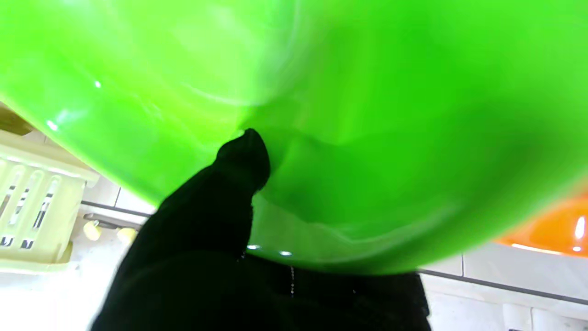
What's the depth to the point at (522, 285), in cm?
About 46.1 centimeters from the camera.
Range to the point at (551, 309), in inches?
About 17.5 inches from the camera.
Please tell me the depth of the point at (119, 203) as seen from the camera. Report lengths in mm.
Somewhere near 558 millimeters.
